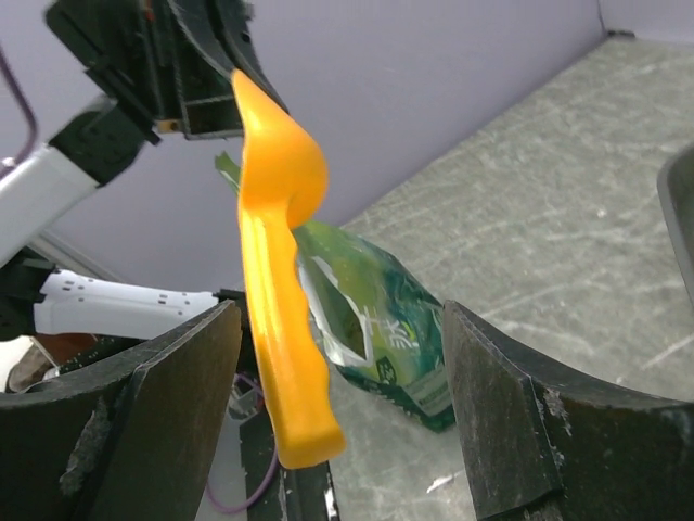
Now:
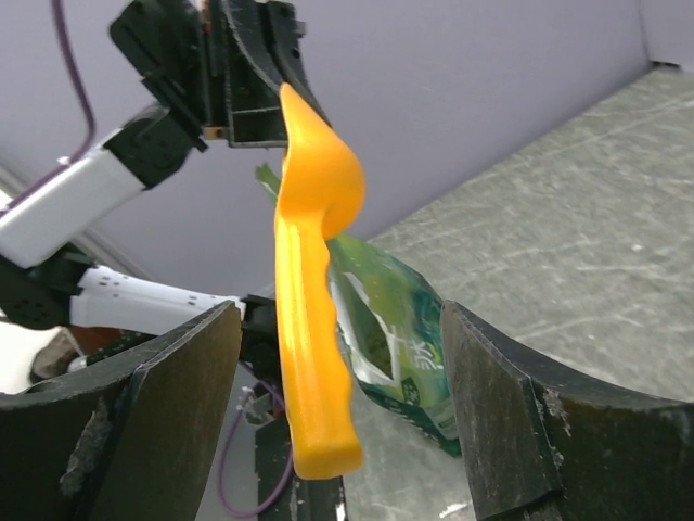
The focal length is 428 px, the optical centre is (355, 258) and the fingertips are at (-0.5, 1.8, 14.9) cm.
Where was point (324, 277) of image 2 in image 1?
[293, 267]
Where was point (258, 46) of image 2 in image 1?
[206, 32]
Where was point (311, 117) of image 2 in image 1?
[267, 104]
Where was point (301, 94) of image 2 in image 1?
[255, 81]
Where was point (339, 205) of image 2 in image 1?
[303, 193]
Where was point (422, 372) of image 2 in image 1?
[397, 351]
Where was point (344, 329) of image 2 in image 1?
[315, 314]
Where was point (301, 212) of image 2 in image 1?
[265, 203]
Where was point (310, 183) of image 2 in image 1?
[271, 173]
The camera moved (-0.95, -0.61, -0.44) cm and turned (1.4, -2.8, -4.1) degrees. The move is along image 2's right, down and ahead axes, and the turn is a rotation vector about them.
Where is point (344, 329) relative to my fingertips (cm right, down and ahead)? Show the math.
In image 1: (315, 314)
Lens distortion: small
Without the rotation = (315, 314) rotated by (-1.4, 2.8, 4.1) degrees = (332, 322)
Shift in x = 332 - 344 = -12 px
Pixels from centre = 332 - 355 = -23 px
Depth = (focal length · move right - pixels from centre · move ahead) / shift = (428 · (-0.95) - (-23) · (-0.44)) / (-12) = (-406.6 - 10.12) / (-12) = -416.72 / (-12) = 34.7 cm
Right of the camera = (x - centre x) · depth / focal length = (344 - 355) · 34.7 / 428 = -0.9 cm
Down from the camera = (y - centre y) · depth / focal length = (329 - 258) · 34.7 / 428 = 5.8 cm
Offset = (right, down, depth) - fingertips = (-0.9, 5.8, 34.7) - (-0.5, 1.8, 14.9) = (-0.4, 4.0, 19.8) cm
Between the fingers? no
